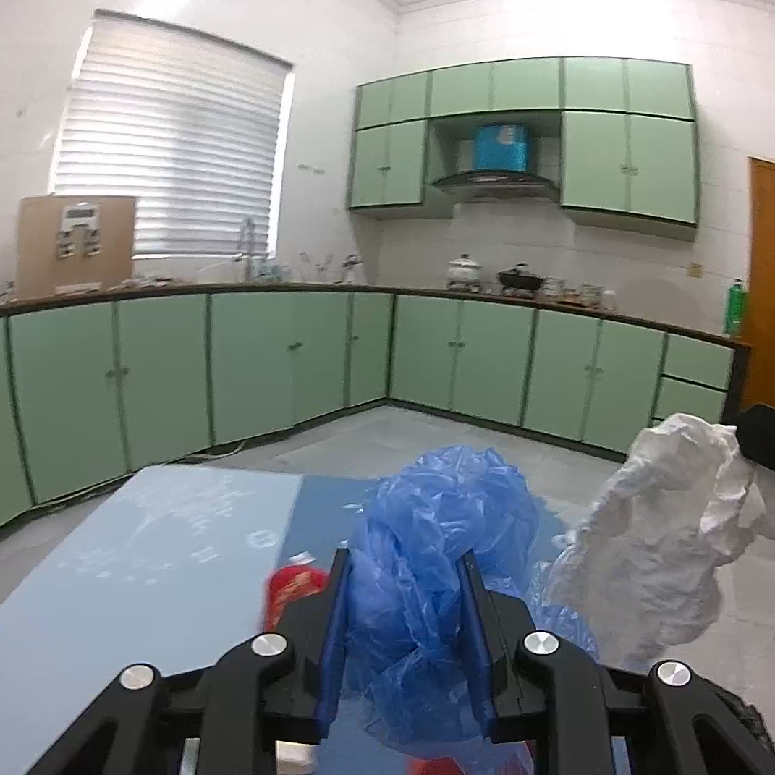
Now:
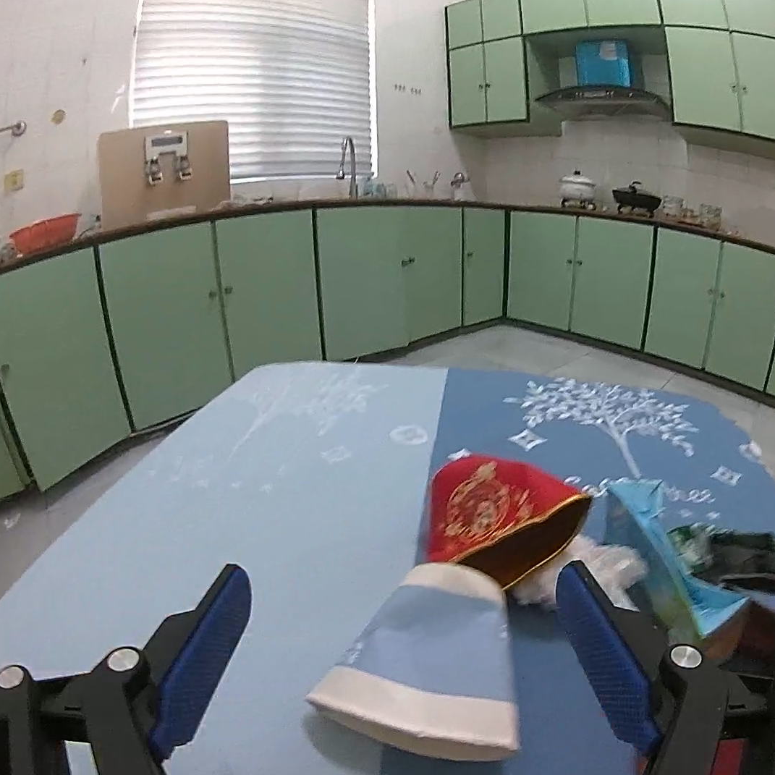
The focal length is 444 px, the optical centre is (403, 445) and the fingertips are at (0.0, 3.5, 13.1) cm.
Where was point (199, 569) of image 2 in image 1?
[103, 657]
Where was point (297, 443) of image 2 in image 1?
[176, 543]
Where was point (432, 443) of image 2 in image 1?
[280, 546]
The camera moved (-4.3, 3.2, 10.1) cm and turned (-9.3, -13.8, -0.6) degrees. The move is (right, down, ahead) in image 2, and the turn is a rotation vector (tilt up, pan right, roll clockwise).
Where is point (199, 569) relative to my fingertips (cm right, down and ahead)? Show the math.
Match in image 1: (103, 657)
Lens distortion: too large to triangulate
Estimated depth ≈ 24.7 cm
Right of the camera ≈ -12.7 cm
Down from the camera ≈ 7.7 cm
From the fingertips = (right, down, depth) - fingertips = (-12.7, 7.7, 24.7) - (0.0, 3.5, 13.1) = (-12.7, 4.2, 11.6) cm
Would closing now pinch that exact spot? no
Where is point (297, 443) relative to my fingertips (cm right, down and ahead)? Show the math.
Match in image 1: (176, 543)
Lens distortion: too large to triangulate
Estimated depth ≈ 38.0 cm
Right of the camera ≈ -9.3 cm
Down from the camera ≈ -0.1 cm
From the fingertips = (right, down, depth) - fingertips = (-9.3, -0.1, 38.0) - (0.0, 3.5, 13.1) = (-9.3, -3.6, 24.9) cm
Would closing now pinch that exact spot? no
